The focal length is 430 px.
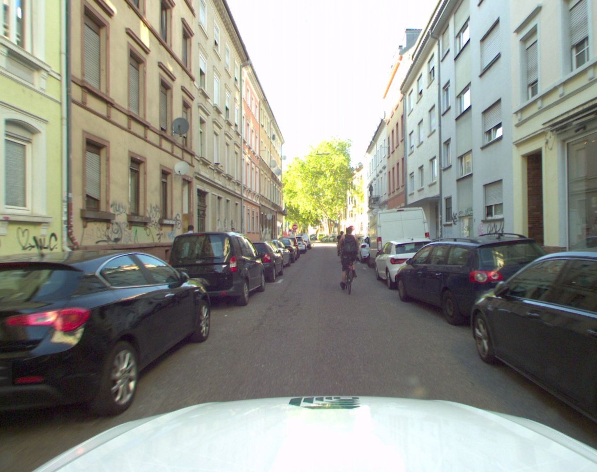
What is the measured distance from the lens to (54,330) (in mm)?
3463

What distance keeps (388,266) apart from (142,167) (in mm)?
8718

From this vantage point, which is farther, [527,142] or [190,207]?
[190,207]

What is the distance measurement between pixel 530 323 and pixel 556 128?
8311 mm

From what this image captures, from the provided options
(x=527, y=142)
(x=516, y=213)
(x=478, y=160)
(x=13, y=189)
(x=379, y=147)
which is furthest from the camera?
(x=379, y=147)

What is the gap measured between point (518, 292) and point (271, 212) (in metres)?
44.0

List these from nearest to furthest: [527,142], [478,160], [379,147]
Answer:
[527,142], [478,160], [379,147]

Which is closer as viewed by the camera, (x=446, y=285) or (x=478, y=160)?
(x=446, y=285)

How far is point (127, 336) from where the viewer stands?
168 inches

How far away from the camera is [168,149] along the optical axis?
54.9 feet

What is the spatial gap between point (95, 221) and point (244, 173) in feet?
71.3

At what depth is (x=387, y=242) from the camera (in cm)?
1397

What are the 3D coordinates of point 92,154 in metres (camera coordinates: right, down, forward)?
(-5.50, -2.15, 11.76)

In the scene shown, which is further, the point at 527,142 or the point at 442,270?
the point at 527,142

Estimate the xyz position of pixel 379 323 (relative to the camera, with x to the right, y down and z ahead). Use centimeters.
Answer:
(144, 152, 749)

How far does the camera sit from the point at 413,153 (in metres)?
27.6

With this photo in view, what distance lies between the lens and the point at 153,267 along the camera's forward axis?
209 inches

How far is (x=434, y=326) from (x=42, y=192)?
27.7ft

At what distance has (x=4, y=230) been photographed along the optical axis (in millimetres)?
8247

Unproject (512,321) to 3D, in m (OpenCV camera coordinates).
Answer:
(2.18, 0.85, 4.24)

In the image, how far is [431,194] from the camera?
76.3 feet

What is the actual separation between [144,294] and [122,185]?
30.9 ft

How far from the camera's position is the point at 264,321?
25.5 feet
